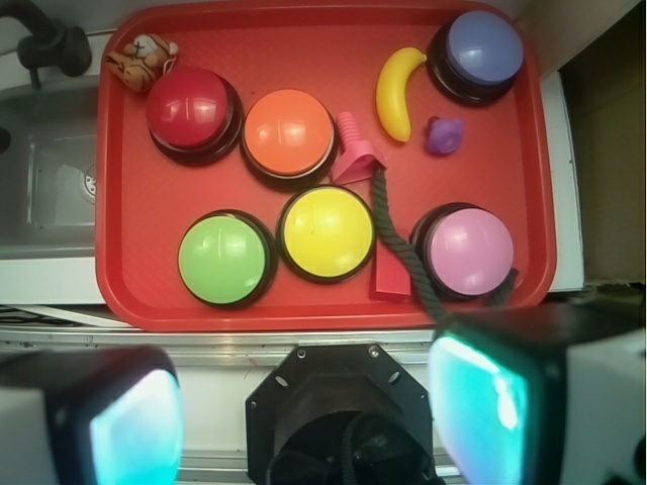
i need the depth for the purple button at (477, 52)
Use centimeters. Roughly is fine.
27cm
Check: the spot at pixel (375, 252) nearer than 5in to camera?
No
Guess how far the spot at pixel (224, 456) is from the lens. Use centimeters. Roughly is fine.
29cm
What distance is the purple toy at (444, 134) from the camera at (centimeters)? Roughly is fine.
28cm
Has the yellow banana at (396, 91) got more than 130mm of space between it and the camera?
Yes
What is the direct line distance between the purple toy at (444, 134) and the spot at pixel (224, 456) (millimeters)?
341mm
